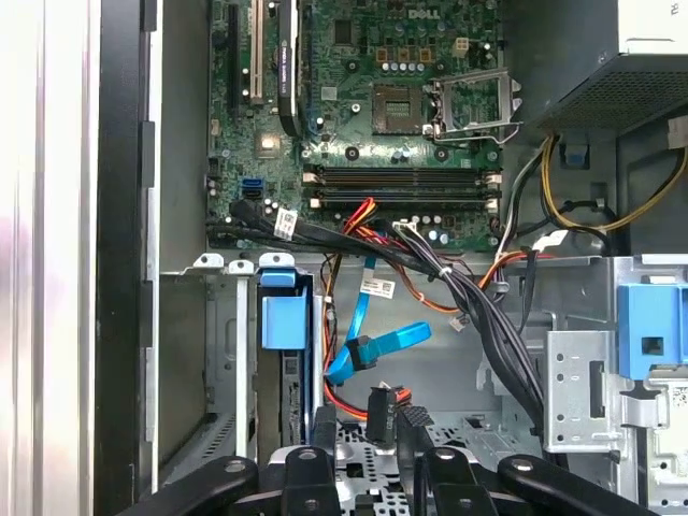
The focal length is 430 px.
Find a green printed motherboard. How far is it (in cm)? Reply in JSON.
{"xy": [357, 129], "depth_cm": 35.8}
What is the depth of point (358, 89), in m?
0.359
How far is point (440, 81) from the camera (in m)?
0.355
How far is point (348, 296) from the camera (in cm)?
36.6
